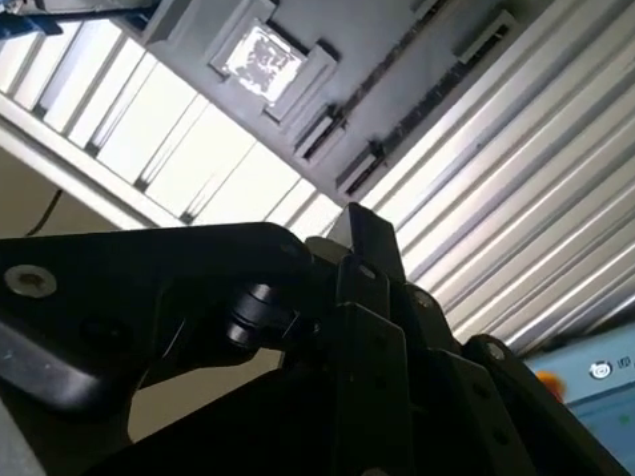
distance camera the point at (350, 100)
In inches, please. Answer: 13.2 inches
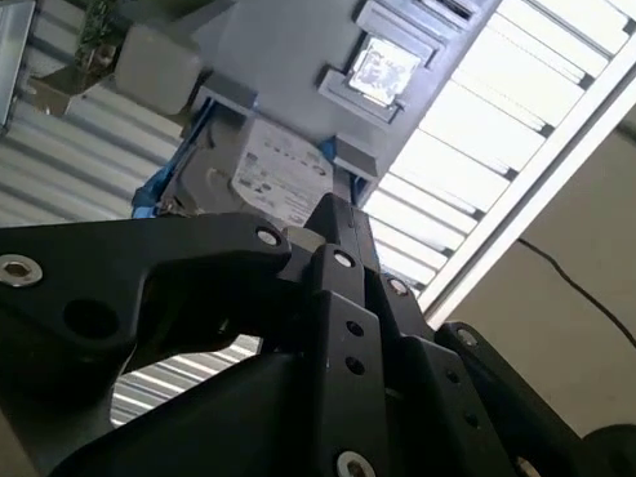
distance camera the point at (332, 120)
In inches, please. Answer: 13.7 inches
